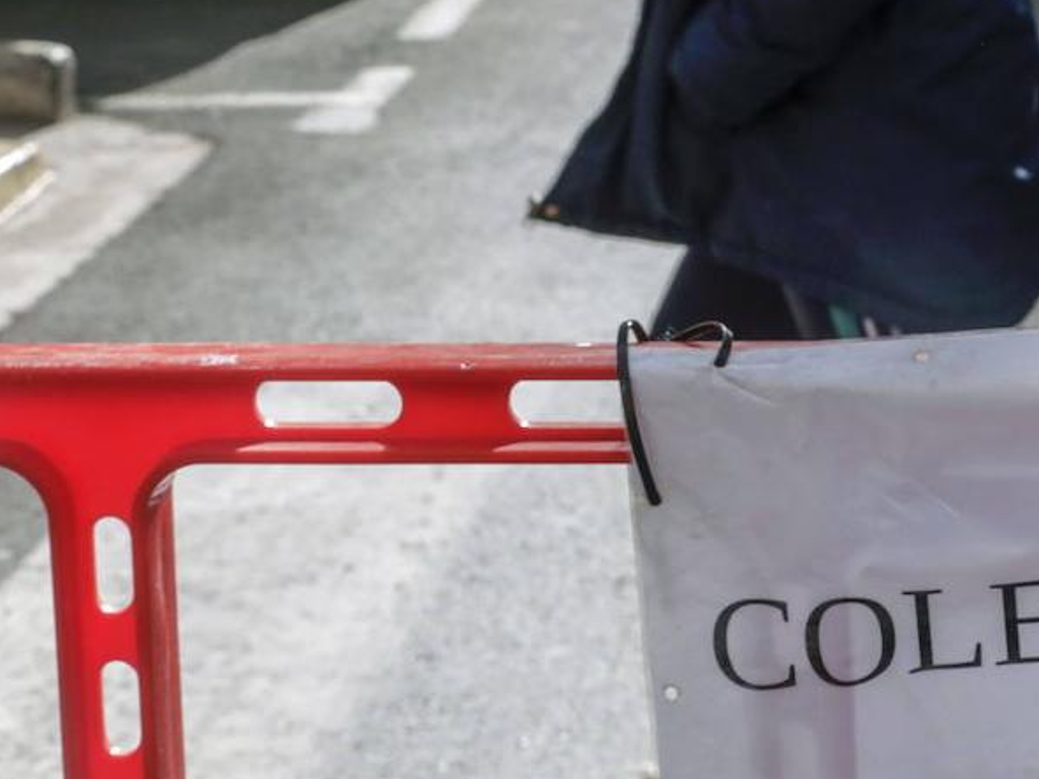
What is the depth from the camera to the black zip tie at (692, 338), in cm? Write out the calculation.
Edges: (660, 333), (725, 366)
Physical size across the line of sight ≈ 5.4 cm
Size in the image = √((725 − 660)² + (366 − 333)²) = 73 px
Focal length ≈ 3260 px
Distance = focal length × physical size / size in the image = 3260 × 5.4 / 73 = 241.2 cm
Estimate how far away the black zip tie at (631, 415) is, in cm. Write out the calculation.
Edges: (635, 320), (648, 504)
Physical size across the line of sight ≈ 13.4 cm
Size in the image = √((648 − 635)² + (504 − 320)²) = 184 px
Distance = focal length × physical size / size in the image = 3260 × 13.4 / 184 = 237.4 cm
